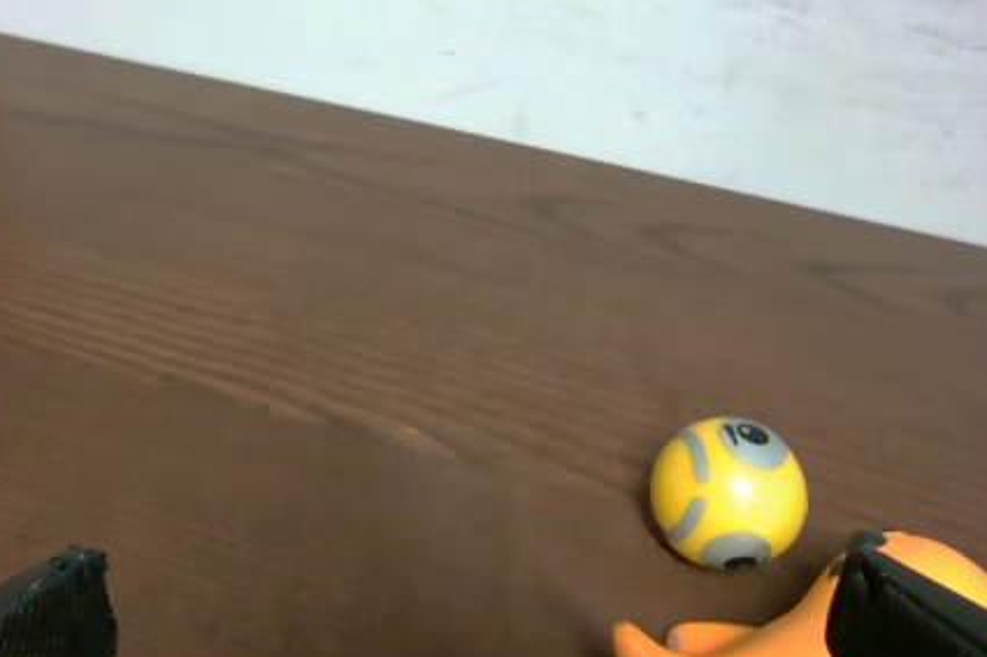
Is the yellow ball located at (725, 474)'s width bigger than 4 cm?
yes
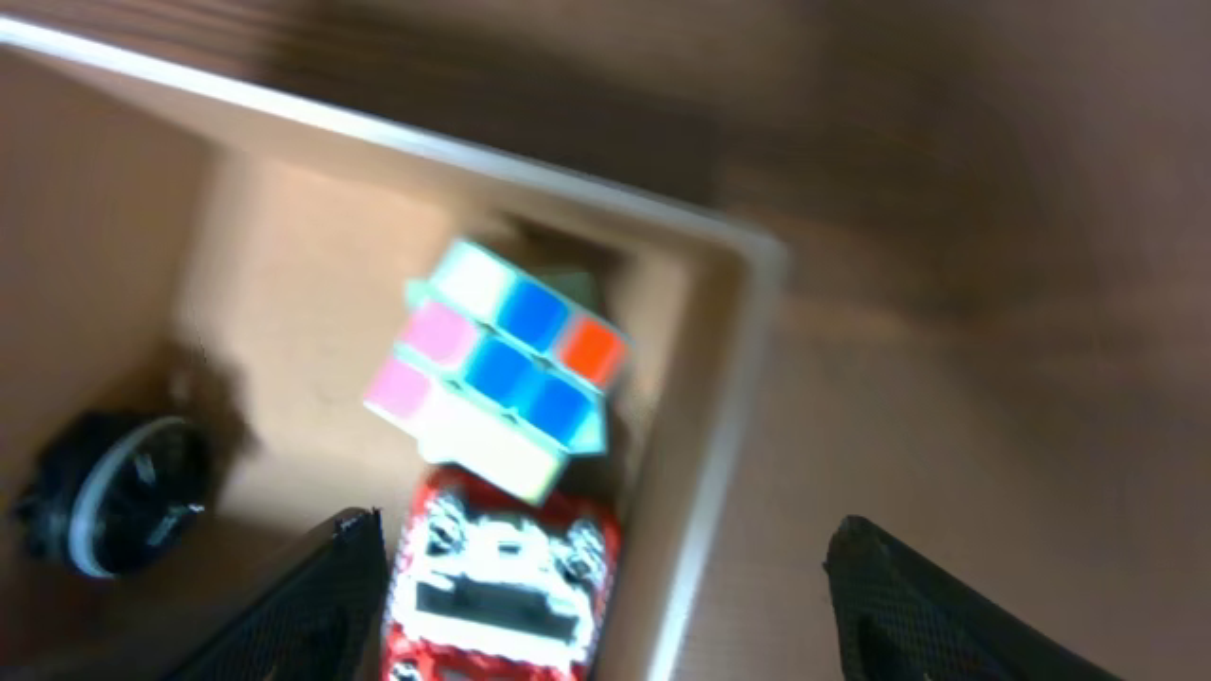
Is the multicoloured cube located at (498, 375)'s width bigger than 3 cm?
yes
